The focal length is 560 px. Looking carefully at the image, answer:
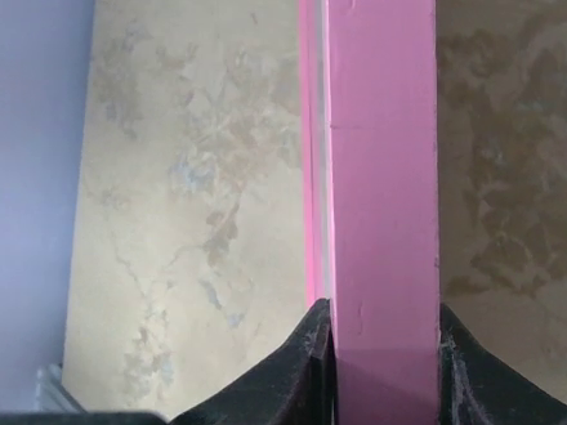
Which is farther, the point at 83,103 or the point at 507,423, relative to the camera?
the point at 83,103

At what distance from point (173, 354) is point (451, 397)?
0.56 metres

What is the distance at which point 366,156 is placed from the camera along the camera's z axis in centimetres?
10.6

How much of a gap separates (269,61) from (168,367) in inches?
13.32

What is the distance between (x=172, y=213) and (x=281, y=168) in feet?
0.55

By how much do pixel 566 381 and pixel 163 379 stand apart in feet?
1.47

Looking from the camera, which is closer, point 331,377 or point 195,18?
point 331,377

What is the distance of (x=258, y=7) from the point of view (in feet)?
1.62

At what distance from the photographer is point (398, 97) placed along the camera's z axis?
0.10m

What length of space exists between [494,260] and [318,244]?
15.0 centimetres

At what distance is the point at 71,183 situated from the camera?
801 mm

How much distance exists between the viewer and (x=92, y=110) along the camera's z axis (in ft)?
2.34

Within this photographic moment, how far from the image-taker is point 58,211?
0.80 metres

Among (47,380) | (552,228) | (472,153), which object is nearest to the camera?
(552,228)

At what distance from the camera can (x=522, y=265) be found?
0.32 m

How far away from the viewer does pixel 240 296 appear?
52.3 cm

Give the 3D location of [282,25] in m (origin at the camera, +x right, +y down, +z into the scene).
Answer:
(0.002, -0.151, 0.471)

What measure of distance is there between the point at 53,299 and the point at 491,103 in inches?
27.26

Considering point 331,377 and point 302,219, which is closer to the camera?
point 331,377

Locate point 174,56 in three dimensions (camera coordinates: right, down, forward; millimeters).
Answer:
(-101, -151, 585)

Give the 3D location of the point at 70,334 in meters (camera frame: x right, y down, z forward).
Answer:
(-0.275, 0.163, 0.792)

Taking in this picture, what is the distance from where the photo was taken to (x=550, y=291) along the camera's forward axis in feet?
1.00

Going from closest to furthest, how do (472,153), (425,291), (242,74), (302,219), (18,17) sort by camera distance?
(425,291) → (472,153) → (302,219) → (242,74) → (18,17)
